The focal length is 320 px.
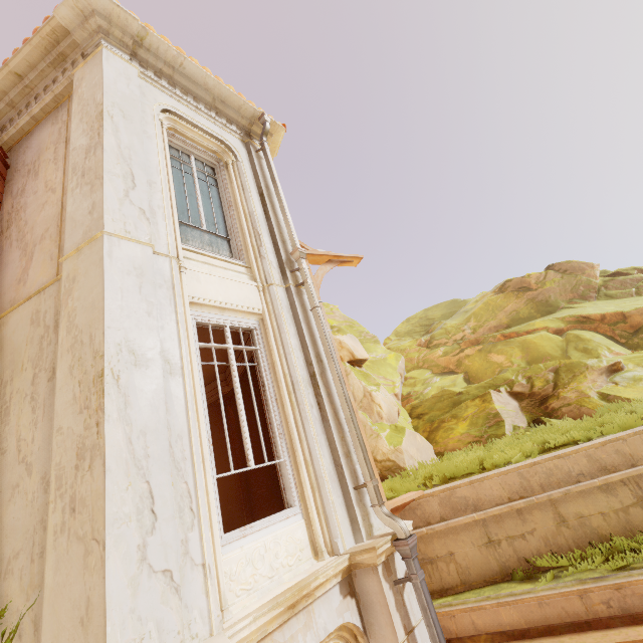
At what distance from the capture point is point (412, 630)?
3.61m

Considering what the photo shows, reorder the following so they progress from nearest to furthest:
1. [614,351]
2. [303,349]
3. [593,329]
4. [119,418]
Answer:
[119,418] < [303,349] < [614,351] < [593,329]

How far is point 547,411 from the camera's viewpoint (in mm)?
9656

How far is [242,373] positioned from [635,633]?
7.20 m

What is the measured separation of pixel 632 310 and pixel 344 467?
15.0 meters

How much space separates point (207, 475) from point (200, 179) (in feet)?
17.2

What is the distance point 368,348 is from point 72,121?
1495 centimetres

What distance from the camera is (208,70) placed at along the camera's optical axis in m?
6.25

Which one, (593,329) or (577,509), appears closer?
(577,509)

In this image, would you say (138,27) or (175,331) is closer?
(175,331)

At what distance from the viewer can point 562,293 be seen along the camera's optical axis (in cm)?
1683

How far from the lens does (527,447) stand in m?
6.61

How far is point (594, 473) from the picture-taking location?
225 inches

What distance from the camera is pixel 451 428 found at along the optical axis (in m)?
10.1

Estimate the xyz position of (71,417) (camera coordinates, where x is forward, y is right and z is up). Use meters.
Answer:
(2.88, -2.23, -0.86)

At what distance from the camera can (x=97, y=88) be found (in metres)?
4.70

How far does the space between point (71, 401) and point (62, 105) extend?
18.3ft

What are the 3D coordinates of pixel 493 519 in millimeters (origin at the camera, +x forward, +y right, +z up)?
(5824, 3121, -3595)

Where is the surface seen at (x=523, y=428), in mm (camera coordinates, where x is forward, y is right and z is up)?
(9141, 5756, -3042)

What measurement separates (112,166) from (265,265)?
244 cm

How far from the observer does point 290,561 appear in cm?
359

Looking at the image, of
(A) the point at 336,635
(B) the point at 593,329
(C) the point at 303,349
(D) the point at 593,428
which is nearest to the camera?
(A) the point at 336,635

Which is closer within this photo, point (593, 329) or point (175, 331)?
point (175, 331)
